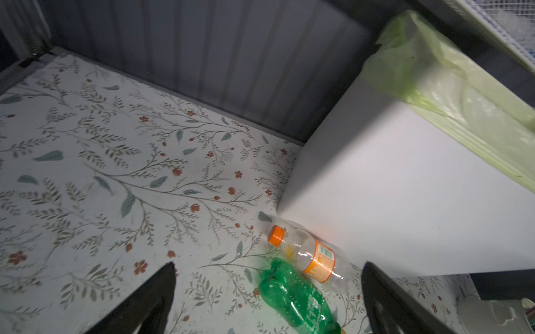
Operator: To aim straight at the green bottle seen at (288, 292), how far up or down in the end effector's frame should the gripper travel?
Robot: 18.9 centimetres down
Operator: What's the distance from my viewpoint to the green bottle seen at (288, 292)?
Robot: ~27.4 centimetres
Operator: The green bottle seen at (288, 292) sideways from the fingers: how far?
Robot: 3.3 centimetres right
